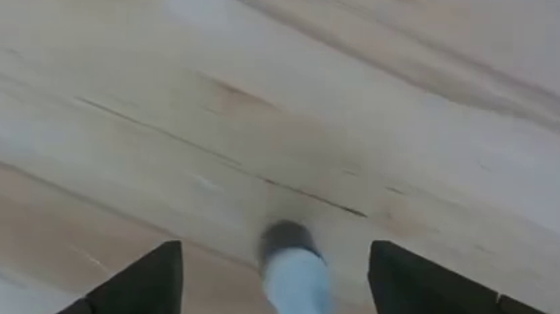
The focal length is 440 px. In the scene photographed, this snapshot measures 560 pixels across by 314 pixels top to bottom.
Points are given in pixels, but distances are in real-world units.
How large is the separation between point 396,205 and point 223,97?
68 millimetres

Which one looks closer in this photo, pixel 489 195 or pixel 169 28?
pixel 169 28

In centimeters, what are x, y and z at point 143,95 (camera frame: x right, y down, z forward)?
(-4.3, -1.9, 13.5)

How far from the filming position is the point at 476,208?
155mm

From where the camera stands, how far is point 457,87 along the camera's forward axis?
5.77 inches

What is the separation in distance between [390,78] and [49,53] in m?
0.11

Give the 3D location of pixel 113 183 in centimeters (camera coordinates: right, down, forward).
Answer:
(-5.5, 0.9, 13.9)

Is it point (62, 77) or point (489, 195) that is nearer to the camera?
point (62, 77)

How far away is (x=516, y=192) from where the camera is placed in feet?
0.51

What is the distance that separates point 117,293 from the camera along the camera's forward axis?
73mm

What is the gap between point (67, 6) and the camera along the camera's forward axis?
0.421ft

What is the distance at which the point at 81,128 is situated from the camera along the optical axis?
135 mm

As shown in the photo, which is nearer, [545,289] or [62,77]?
[62,77]

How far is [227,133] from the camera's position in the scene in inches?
5.53

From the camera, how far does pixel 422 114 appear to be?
0.15m

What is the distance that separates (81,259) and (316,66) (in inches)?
3.99

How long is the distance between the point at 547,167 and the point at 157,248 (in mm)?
131
